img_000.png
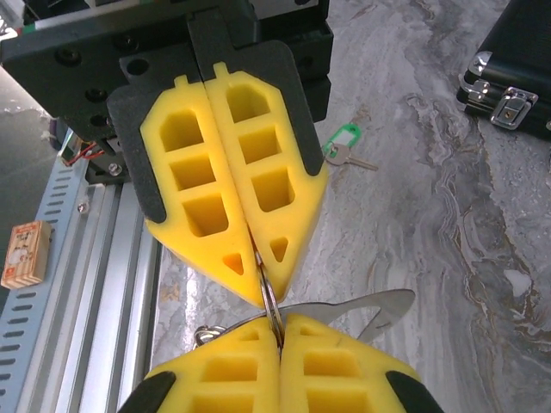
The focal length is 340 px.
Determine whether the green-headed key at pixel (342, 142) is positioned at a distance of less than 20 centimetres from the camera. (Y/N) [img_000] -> N
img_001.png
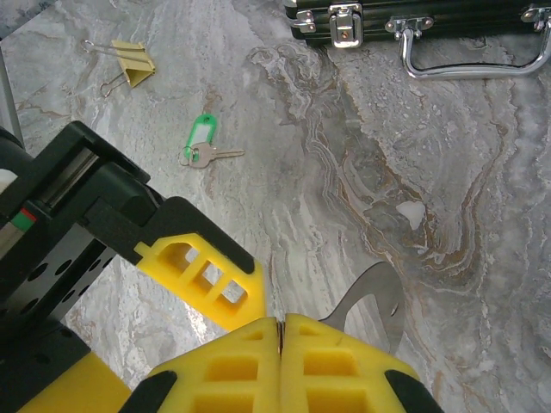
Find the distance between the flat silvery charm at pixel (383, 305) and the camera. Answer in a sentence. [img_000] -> Seen from the camera, the flat silvery charm at pixel (383, 305) lies at a depth of 25.9 centimetres.
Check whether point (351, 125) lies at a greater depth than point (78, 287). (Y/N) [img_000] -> Y
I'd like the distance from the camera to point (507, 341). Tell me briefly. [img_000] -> Point (507, 341) is at a depth of 23.9 centimetres.
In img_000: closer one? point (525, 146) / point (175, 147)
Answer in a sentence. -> Of point (525, 146) and point (175, 147), the camera is closer to point (175, 147).
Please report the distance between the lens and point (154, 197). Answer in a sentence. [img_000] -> Seen from the camera, point (154, 197) lies at a depth of 8.7 centimetres.
